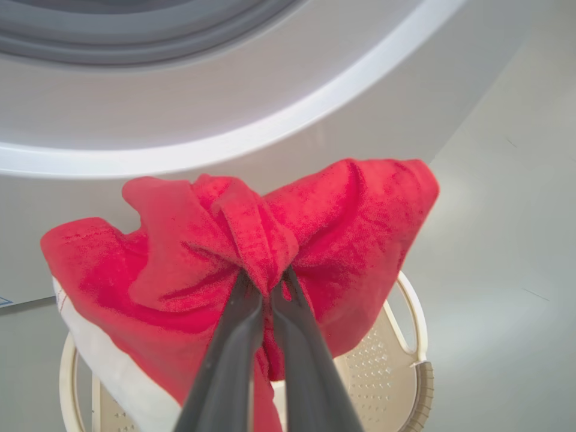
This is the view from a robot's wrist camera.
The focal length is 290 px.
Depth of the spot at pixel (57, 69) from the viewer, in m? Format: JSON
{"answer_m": 0.155}
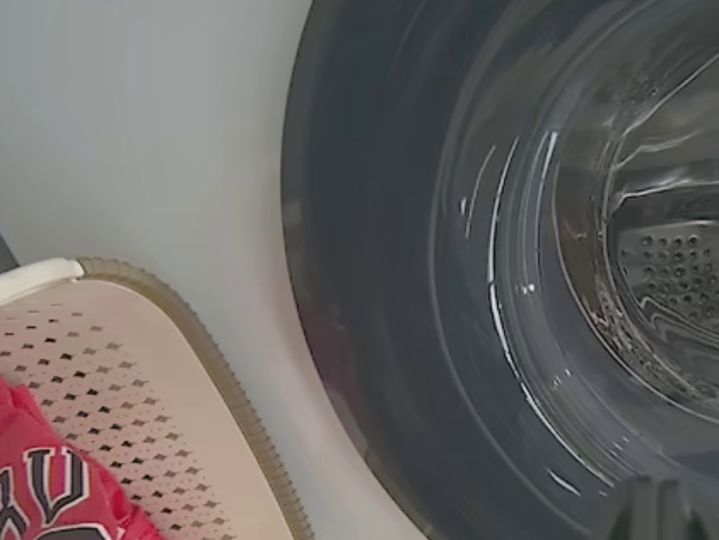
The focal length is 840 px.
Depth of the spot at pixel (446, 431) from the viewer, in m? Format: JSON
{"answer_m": 0.417}
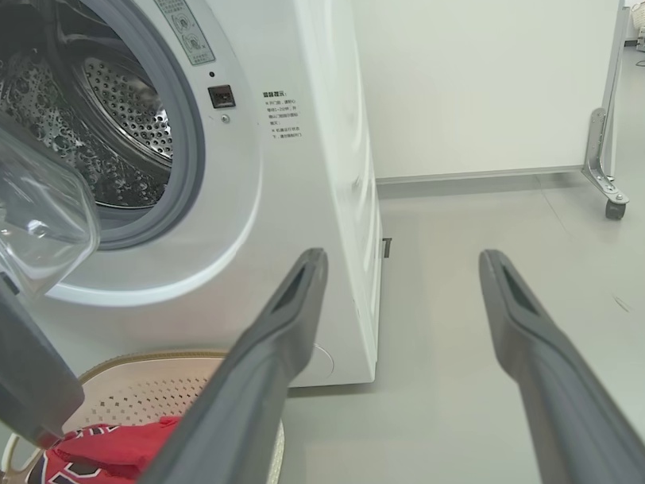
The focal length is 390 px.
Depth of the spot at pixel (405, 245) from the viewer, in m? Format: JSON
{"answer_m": 0.973}
